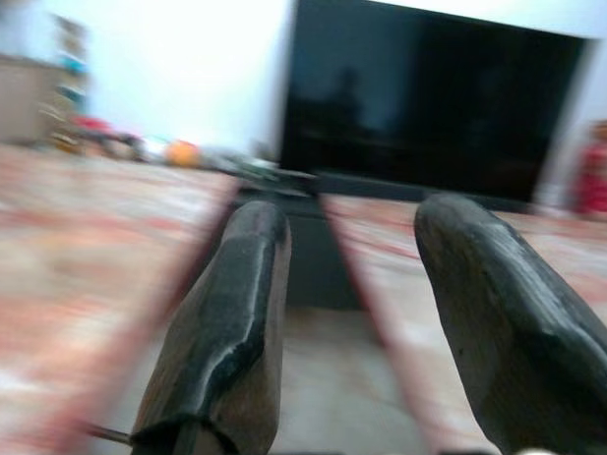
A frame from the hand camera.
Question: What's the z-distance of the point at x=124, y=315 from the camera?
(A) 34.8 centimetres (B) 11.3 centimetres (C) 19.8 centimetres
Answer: A

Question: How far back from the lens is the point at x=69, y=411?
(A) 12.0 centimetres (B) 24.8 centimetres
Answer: B

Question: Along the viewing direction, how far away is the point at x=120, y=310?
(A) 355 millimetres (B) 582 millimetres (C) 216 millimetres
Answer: A

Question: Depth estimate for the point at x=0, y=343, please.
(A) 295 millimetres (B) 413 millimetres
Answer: A

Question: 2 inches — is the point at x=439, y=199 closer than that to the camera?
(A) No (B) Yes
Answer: A

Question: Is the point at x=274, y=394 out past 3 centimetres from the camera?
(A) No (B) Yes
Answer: B

